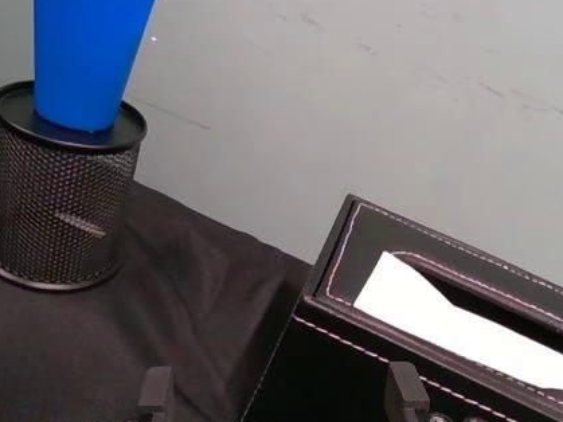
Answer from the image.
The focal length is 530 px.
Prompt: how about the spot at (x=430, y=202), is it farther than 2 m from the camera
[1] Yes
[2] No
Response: 2

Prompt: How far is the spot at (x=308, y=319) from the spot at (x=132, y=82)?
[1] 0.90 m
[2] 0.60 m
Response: 2

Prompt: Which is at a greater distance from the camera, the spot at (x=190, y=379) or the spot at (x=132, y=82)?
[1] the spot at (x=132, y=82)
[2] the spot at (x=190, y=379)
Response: 1

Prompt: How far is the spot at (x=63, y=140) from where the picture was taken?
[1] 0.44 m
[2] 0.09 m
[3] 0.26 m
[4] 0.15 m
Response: 3

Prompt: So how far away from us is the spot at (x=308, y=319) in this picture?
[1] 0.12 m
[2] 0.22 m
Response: 2

